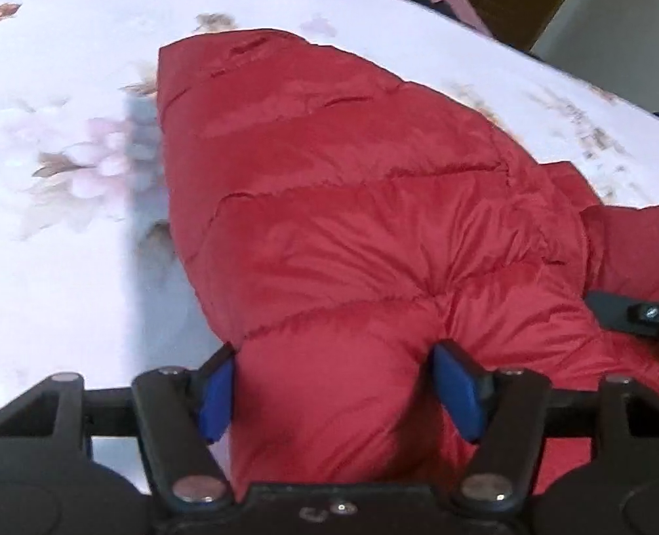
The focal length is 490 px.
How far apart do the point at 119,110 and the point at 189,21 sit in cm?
13.3

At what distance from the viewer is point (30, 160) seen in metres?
0.20

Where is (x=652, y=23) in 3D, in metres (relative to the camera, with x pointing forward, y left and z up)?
(2.232, -1.930, 1.435)

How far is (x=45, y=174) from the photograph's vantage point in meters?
0.20

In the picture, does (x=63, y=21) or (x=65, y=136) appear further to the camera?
(x=63, y=21)

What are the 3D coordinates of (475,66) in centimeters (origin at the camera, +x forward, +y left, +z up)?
(50.3, -16.3, 22.3)

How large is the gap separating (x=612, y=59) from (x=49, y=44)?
10.625 ft

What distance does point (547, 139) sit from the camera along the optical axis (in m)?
0.46

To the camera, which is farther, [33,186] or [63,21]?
[63,21]

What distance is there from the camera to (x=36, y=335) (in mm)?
163

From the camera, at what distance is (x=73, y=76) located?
0.25m

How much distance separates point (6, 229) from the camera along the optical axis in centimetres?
18.0

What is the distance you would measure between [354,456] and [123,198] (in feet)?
0.53

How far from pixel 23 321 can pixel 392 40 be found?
421 mm

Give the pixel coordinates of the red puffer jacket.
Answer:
[357, 208]

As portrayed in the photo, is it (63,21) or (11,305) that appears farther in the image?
(63,21)

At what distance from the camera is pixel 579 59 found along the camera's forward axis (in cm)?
282.2

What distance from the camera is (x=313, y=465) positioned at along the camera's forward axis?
11.5 centimetres
